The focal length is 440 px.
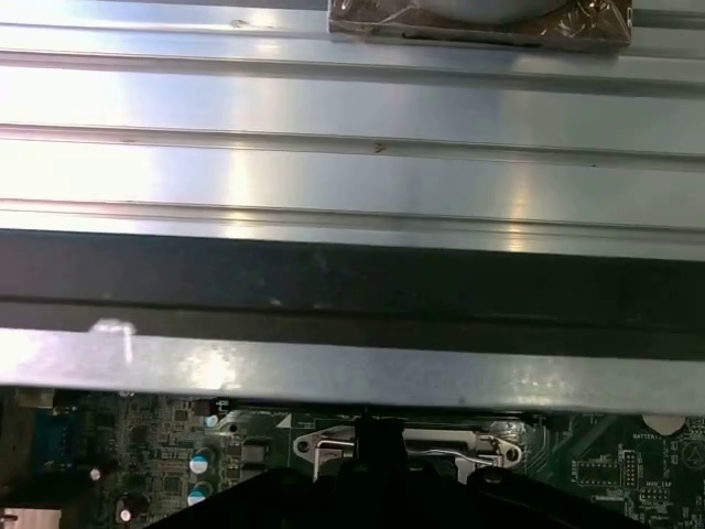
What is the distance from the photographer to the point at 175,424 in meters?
0.196

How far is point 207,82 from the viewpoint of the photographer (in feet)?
0.760

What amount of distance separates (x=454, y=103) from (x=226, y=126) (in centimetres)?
12.2

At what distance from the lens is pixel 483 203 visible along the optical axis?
23.0 centimetres

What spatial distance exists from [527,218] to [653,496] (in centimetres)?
14.1

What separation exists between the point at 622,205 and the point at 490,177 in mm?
72

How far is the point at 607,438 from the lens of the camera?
197 mm

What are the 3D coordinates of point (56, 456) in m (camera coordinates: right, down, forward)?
(-0.128, 0.082, 0.188)

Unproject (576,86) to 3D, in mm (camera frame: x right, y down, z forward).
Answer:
(123, -99, 235)

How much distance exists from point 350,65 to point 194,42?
8.5 cm

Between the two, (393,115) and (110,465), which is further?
(393,115)

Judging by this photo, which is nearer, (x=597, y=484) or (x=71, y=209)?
(x=597, y=484)

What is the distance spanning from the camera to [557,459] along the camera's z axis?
0.196 metres

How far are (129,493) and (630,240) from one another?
0.275 m

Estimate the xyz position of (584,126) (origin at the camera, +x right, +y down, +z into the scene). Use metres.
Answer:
(0.126, -0.077, 0.233)

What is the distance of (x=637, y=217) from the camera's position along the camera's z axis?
0.753 feet

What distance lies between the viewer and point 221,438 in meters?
0.196

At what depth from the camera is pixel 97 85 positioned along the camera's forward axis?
23.0 cm

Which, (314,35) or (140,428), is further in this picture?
(314,35)

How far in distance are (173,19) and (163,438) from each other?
216 millimetres

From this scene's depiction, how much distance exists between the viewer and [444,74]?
9.23 inches
